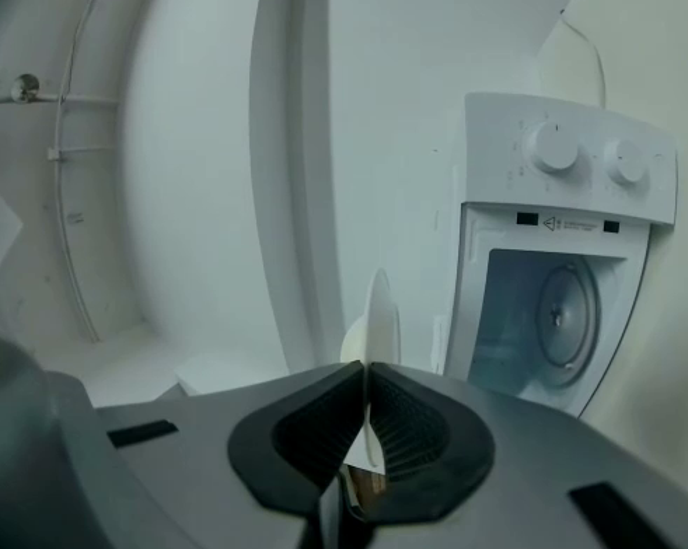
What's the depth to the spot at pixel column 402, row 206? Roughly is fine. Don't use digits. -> twenty inches
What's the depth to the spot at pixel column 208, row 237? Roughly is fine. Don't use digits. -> twenty-six inches
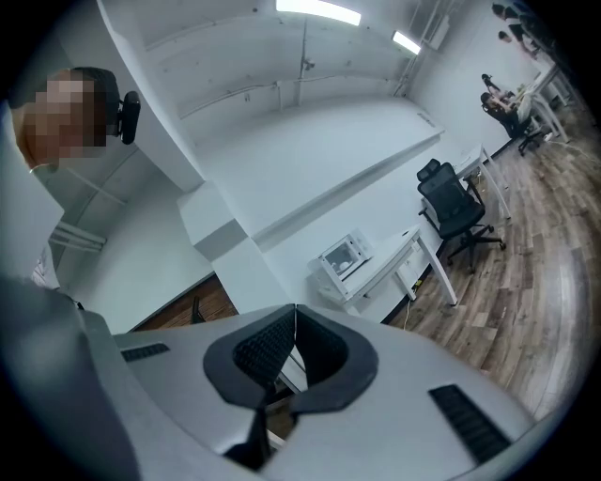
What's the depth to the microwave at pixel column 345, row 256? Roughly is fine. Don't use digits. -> forty-four inches
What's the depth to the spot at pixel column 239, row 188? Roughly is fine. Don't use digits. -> fifty-two inches
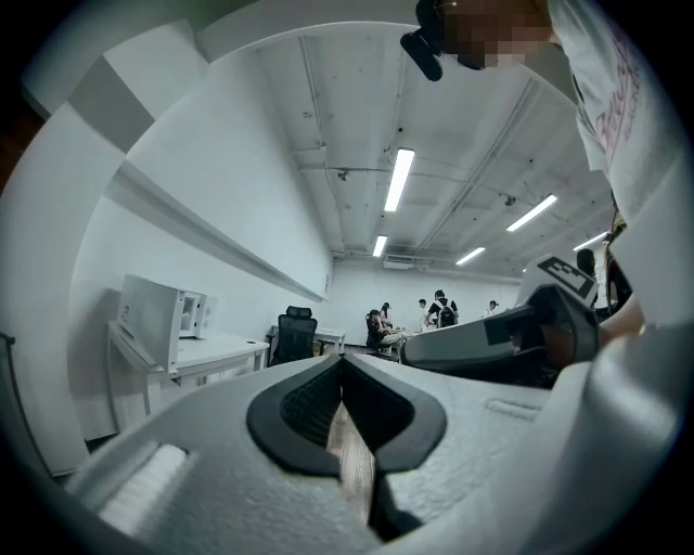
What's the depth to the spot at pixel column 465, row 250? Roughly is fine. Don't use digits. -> one hundred eighty-five inches
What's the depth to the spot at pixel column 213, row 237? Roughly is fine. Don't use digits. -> forty-three inches
